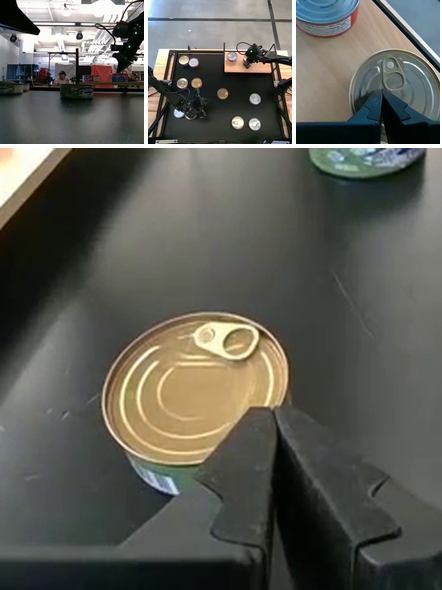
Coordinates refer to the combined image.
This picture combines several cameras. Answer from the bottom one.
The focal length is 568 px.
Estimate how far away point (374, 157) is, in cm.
37.8
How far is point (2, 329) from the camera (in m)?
0.36
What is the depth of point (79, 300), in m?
0.37
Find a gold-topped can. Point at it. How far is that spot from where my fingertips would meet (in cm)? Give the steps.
Where the fingertips would meet: pixel (278, 436), depth ≈ 11.0 cm
Gold-topped can: pixel (192, 389), depth ≈ 25.5 cm
Forward = object depth − fingertip depth = 25.5 − 11.0 = 14.5 cm
Right of the fingertips ≈ -2.5 cm
Down from the fingertips ≈ 0.4 cm
Straight-line distance = √(forward² + right² + down²) = √(14.5² + (-2.5)² + 0.4²) = 14.7 cm
